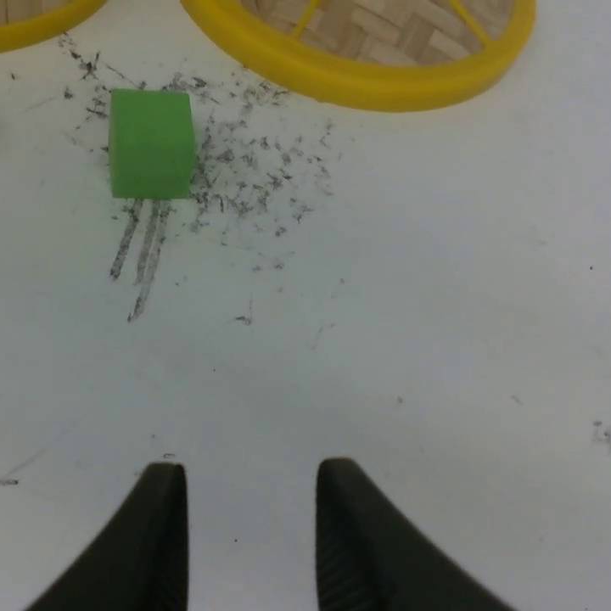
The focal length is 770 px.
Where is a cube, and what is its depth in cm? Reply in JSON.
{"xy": [151, 132], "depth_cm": 32.8}
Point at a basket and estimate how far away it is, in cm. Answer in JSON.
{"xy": [369, 53], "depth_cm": 40.2}
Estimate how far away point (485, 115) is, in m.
0.423
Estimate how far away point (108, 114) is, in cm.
37.6
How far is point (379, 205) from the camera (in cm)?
37.5
